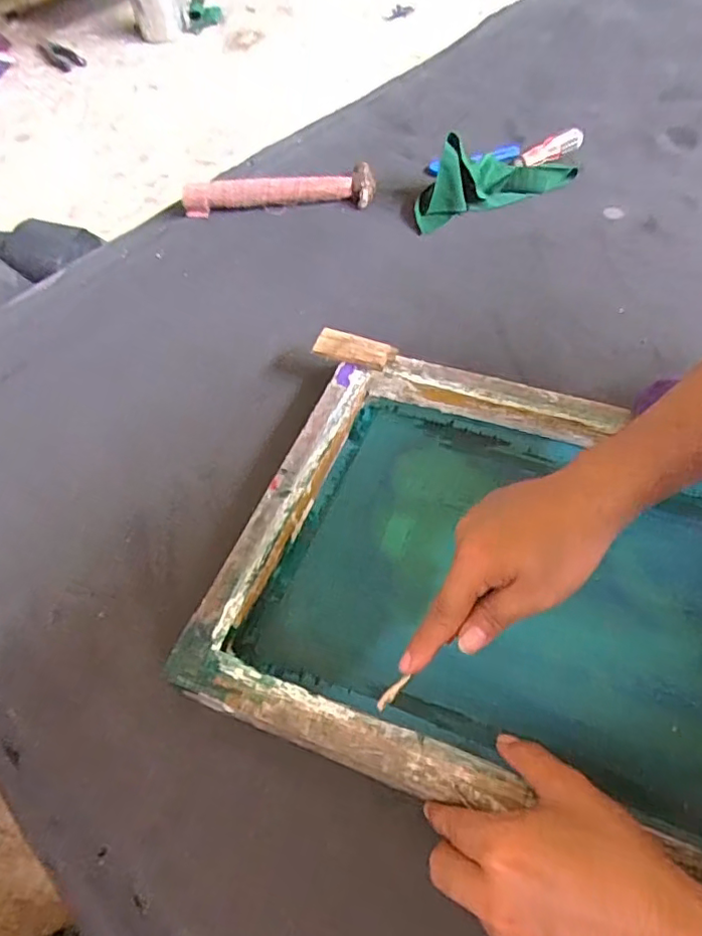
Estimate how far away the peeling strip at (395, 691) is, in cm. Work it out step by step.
Edge pixels: (409, 675), (377, 709)
Physical size parallel to the image plane ≈ 3.1 cm
Size in the image = √((409 - 377)² + (709 - 675)²) = 47 px
Focal length ≈ 590 px
Depth = focal length × physical size / size in the image = 590 × 3.1 / 47 = 38.9 cm
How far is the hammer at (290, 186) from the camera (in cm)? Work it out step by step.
Edge pixels: (181, 196), (376, 185)
Physical size parallel to the image plane ≈ 26.8 cm
Size in the image = √((376 - 181)² + (196 - 185)²) = 195 px
Depth = focal length × physical size / size in the image = 590 × 26.8 / 195 = 81.1 cm
